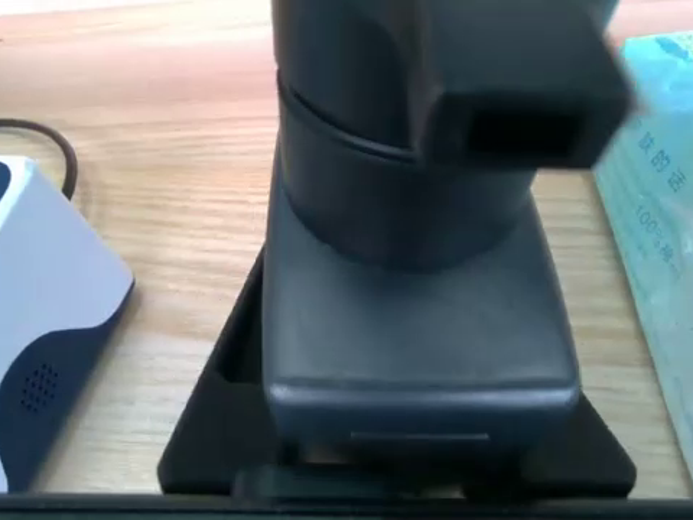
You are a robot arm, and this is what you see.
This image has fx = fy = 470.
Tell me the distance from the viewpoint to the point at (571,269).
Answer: Around 17.5 cm.
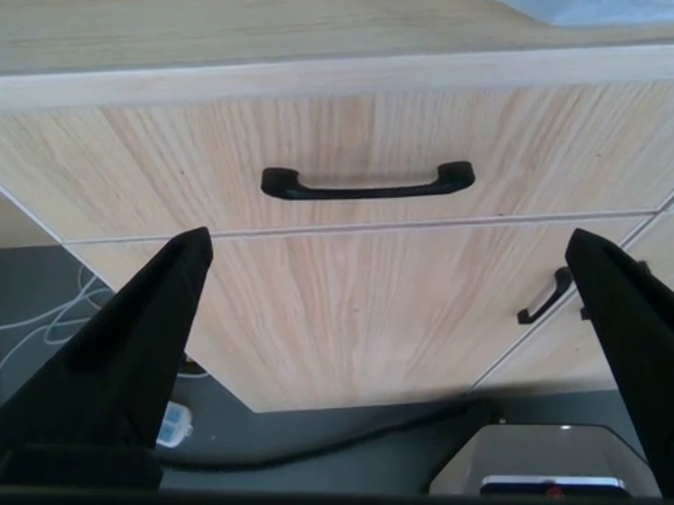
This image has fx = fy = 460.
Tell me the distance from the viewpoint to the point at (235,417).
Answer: Around 95.8 cm.
